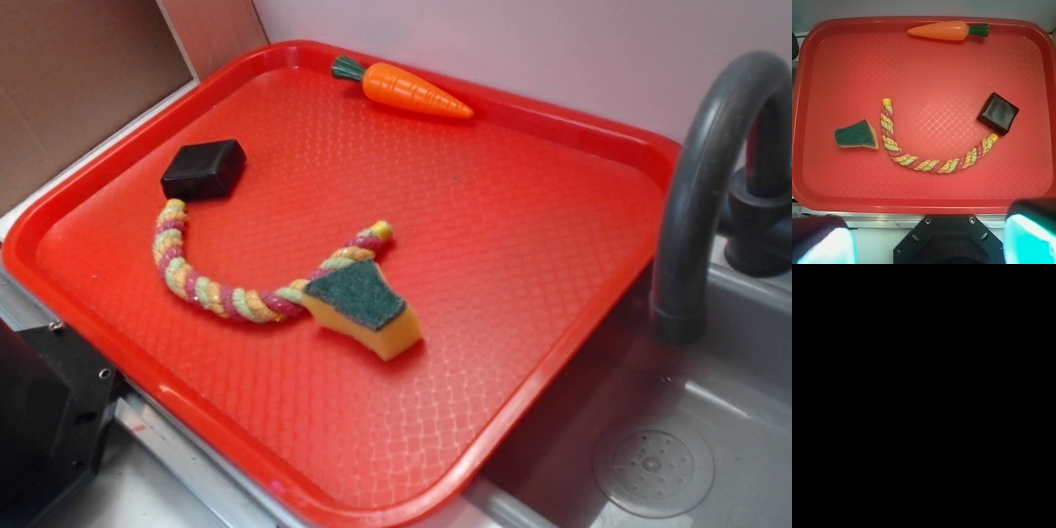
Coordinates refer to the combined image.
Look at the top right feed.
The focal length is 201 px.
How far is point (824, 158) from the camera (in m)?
0.28
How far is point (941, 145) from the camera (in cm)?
29.3
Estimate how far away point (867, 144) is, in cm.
26.5
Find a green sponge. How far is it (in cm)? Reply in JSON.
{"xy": [855, 134], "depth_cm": 26.4}
